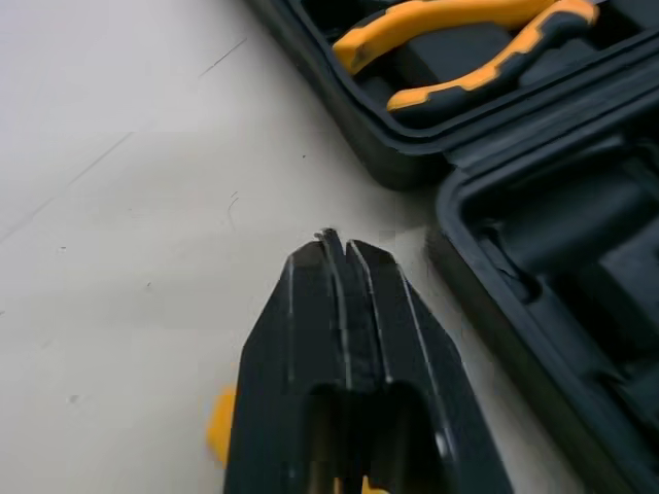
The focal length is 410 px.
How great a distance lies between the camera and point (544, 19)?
15.8 centimetres

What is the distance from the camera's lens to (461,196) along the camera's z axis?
12.4 centimetres

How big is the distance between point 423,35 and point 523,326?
0.421ft

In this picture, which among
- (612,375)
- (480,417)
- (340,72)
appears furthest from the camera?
(340,72)

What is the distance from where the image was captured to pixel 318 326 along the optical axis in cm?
6.1

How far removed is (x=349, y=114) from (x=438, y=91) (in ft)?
0.11

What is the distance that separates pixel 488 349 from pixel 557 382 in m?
0.03

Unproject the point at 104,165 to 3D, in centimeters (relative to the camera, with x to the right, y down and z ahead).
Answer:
(-9.9, -3.6, 17.7)

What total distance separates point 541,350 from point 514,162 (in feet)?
0.20

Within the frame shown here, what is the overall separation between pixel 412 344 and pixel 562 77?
132mm

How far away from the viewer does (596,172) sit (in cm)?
13.7

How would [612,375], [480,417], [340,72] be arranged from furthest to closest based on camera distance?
[340,72] → [612,375] → [480,417]

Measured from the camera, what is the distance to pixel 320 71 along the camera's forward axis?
0.16 metres

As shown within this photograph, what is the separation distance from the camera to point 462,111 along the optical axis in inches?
5.68

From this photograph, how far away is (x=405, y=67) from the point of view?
0.17 metres

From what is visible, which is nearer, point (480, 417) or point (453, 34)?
point (480, 417)

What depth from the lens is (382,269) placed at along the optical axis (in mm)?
73

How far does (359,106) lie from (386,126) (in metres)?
0.01

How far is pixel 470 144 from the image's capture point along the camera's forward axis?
0.440ft

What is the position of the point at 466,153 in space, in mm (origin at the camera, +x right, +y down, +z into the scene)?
(45, -30, 132)

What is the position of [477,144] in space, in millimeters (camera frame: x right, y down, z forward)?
(49, -34, 133)

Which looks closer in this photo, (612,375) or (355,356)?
(355,356)

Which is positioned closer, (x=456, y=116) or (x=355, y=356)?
(x=355, y=356)
